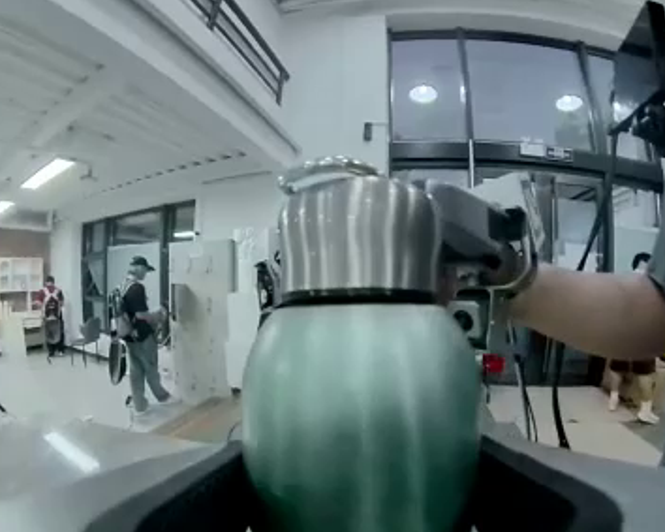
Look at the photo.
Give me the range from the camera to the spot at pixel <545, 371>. 104.7 in
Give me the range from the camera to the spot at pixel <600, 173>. 98.0 in
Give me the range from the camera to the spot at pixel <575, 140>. 103.8 in
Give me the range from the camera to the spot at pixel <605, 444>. 50.8 in
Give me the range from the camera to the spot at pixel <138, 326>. 101.1 in
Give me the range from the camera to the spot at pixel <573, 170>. 102.5 in
